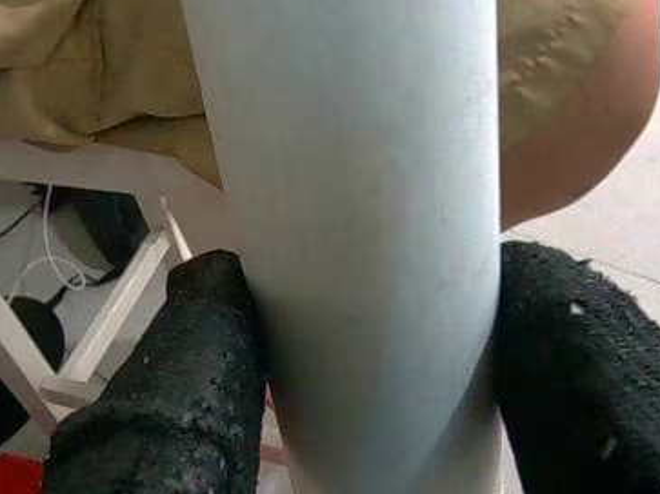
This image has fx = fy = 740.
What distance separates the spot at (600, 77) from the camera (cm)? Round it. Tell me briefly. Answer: From where the picture was taken, the spot at (600, 77) is about 28 cm away.
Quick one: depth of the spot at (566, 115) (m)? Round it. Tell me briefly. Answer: The distance between the lens and the spot at (566, 115) is 0.28 m.
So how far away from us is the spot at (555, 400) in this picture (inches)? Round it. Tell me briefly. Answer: From the viewpoint of this photo, the spot at (555, 400) is 3 in away.
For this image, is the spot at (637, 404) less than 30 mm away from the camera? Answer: no
